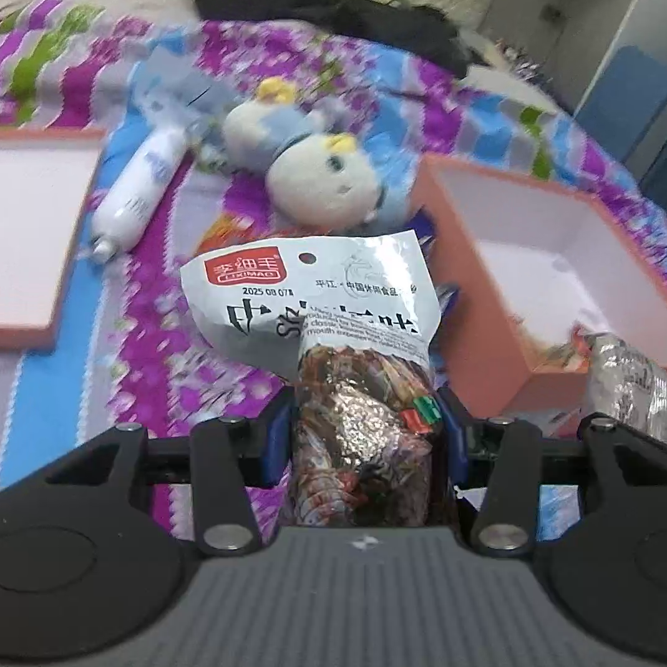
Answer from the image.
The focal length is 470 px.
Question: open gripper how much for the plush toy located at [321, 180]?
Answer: Close to 10.5 cm.

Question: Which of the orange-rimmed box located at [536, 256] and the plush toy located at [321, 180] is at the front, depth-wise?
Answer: The plush toy, by the look of it.

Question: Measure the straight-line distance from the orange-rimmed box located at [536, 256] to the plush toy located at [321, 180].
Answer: I'd say 37.8 cm.

